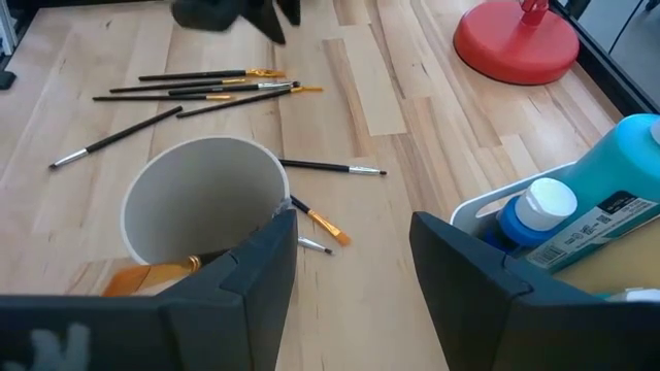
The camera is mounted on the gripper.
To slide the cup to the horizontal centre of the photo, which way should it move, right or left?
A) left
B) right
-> B
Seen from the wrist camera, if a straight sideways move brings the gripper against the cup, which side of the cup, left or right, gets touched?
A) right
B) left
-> A
